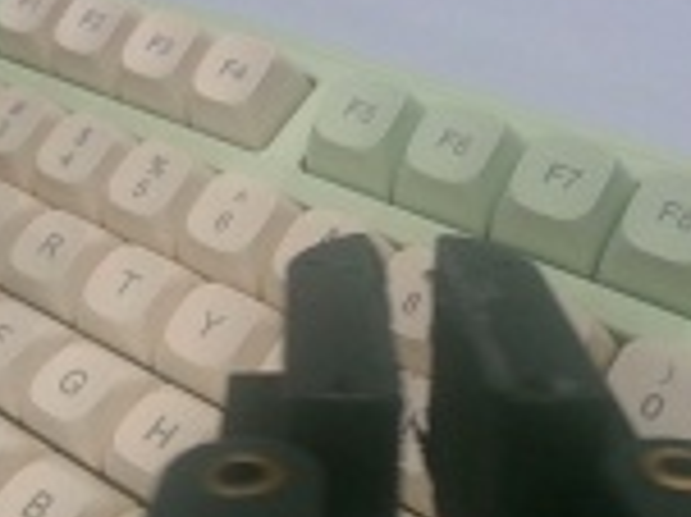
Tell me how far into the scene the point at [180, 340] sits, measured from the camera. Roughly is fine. 16 centimeters
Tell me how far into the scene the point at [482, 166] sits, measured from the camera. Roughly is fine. 16 centimeters
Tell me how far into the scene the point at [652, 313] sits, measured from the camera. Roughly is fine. 15 centimeters
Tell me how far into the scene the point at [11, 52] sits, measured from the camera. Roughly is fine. 22 centimeters
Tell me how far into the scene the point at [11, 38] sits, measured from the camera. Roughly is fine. 21 centimeters
